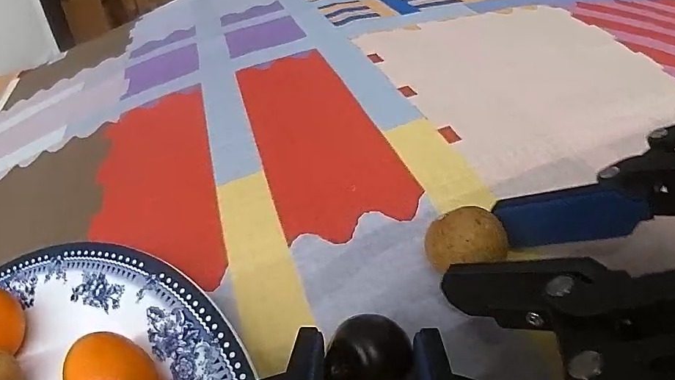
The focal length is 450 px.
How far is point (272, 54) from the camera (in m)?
0.308
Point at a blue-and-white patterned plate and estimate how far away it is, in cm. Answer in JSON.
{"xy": [81, 289], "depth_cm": 15.9}
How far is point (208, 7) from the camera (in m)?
0.428
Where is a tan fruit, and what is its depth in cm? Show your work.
Location: (468, 236)
Opposite edges: (424, 245), (503, 229)
Size in pixels = sqrt((503 - 424)**2 + (245 - 229)**2) = 81 px
Real size ~ 2.7 cm
Distance = focal length * real size / size in pixels = 450 * 2.7 / 81 = 15.0 cm
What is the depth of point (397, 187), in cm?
19.5
